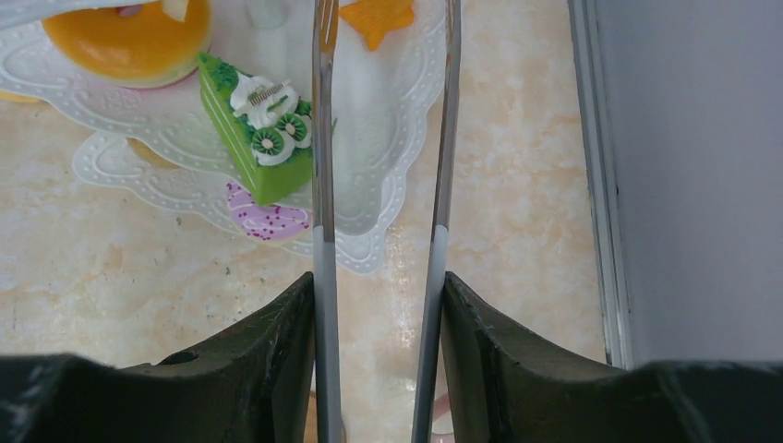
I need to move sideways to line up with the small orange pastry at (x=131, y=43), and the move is 110 millimetres to the left.
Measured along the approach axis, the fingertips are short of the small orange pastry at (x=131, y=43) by 91 millimetres.
